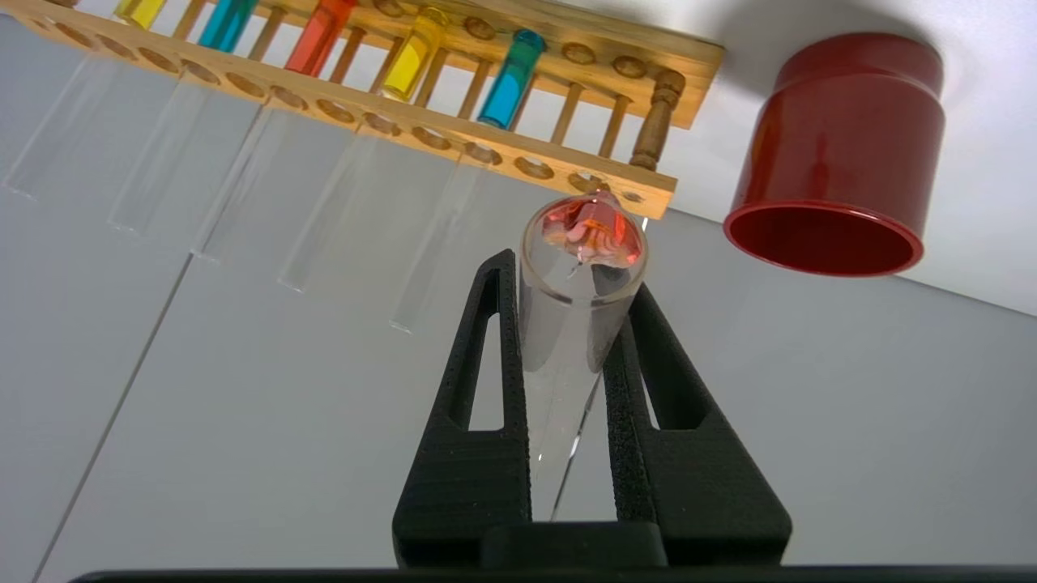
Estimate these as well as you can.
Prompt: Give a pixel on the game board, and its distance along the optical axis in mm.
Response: I don't see the game board anywhere in the frame.

Prompt: how long the dark red cup in real life
Tell me briefly.
Response: Looks like 114 mm.

